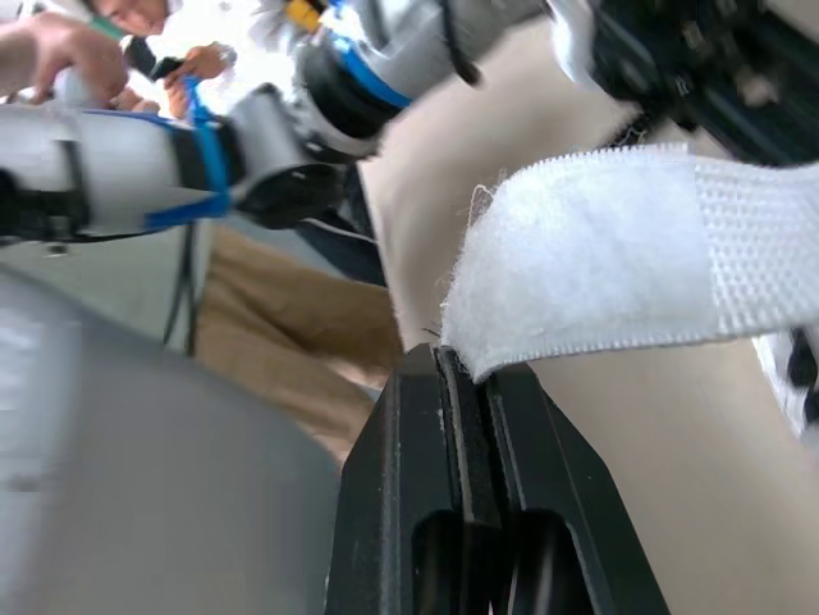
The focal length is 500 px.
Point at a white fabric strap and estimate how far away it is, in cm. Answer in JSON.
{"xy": [637, 246], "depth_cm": 6.3}
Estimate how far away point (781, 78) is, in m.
0.13
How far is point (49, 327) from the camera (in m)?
0.18
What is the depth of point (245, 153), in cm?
27.6
